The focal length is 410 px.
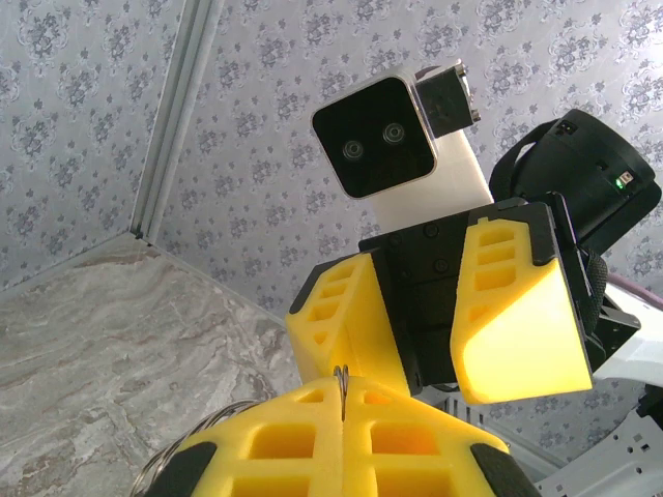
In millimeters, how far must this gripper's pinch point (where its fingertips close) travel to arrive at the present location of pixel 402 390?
68

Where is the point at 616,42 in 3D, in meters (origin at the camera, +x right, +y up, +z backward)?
(0.382, 0.281, -0.548)

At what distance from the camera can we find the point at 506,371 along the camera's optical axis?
0.305ft

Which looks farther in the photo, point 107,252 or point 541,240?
point 107,252

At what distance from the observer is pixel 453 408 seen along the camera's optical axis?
0.814 meters

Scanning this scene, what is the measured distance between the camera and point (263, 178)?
76.1cm

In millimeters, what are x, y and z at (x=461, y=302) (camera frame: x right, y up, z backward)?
(32, -14, -103)

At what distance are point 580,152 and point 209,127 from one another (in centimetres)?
67.0

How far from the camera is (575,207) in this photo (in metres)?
0.210

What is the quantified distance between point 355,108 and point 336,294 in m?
0.072

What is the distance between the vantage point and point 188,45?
673 mm

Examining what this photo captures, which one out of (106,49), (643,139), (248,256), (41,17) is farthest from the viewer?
(248,256)

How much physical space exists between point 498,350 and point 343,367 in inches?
1.64

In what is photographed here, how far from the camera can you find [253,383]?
648 millimetres

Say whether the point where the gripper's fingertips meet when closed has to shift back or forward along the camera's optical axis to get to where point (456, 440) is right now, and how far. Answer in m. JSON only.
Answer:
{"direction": "back", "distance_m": 0.029}

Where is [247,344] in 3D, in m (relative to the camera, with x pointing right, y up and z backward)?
(-0.156, -0.166, -0.708)

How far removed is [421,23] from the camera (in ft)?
1.964

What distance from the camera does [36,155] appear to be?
0.535 m

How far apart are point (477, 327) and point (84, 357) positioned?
2.014 feet

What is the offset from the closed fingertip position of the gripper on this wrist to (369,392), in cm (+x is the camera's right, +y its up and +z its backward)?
(0.5, 0.6, 1.1)

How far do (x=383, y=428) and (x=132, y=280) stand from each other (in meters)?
0.736

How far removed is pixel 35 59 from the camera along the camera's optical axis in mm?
465

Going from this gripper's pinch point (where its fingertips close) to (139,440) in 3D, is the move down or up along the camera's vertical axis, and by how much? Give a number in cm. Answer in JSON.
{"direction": "down", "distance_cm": 20.3}

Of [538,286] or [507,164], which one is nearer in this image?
[538,286]

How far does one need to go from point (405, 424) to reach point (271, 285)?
0.794 m

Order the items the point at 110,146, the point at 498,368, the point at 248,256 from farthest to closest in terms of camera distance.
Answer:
the point at 248,256 > the point at 110,146 > the point at 498,368

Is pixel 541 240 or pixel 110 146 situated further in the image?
pixel 110 146
